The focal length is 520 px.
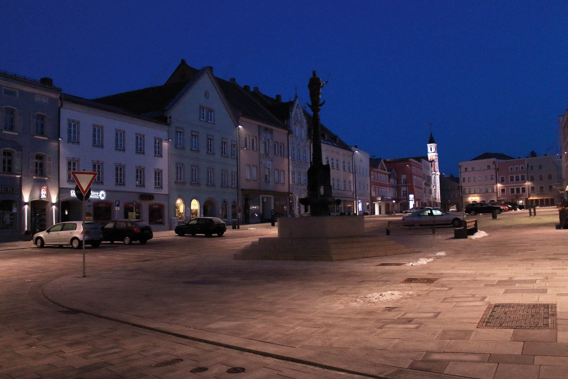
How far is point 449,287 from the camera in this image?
9.82m

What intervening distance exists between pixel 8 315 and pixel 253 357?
5401 millimetres

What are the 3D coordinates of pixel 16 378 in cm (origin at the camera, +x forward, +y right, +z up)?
(530, -275, -195)

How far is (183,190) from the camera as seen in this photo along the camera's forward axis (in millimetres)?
48451

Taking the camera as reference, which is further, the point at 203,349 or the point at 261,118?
the point at 261,118

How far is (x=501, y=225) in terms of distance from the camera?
115 ft

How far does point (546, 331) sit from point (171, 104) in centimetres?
4402

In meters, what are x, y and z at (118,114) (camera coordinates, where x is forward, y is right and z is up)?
(41.56, -13.28, 6.02)

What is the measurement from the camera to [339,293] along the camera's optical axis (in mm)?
9886

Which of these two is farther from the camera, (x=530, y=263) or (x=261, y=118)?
(x=261, y=118)

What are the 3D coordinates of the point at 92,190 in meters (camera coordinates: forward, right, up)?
(38.55, -14.29, -0.11)

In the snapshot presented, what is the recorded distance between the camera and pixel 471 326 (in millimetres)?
6611

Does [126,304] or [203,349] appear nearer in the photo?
[203,349]

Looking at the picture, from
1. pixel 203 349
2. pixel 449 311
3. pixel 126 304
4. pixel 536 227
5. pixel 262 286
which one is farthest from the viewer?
pixel 536 227

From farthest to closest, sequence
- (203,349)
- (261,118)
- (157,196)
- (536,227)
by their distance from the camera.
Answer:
1. (261,118)
2. (157,196)
3. (536,227)
4. (203,349)

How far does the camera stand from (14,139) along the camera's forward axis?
34.1 m

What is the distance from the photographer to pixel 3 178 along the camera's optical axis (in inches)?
1312

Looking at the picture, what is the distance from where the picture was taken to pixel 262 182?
2379 inches

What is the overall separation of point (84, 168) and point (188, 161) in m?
12.5

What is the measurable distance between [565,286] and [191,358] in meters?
6.73

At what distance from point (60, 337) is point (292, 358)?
3.48 metres

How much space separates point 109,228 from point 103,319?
2394 cm

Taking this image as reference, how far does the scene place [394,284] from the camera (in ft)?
34.9
